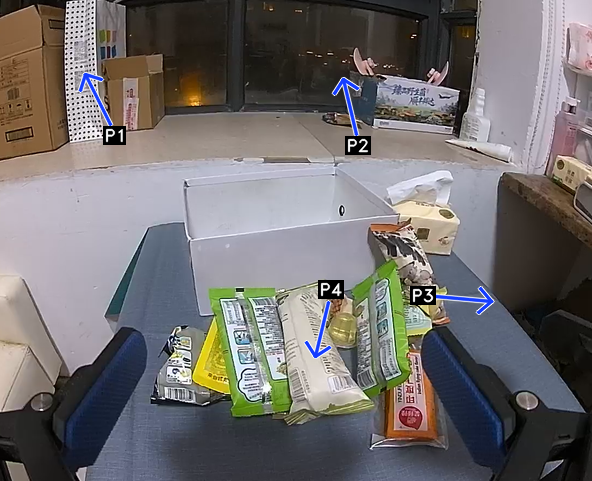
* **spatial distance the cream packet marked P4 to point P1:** 86 cm
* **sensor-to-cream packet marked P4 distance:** 30 cm
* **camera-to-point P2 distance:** 110 cm
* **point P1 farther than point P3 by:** 18 cm
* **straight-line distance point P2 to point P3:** 93 cm
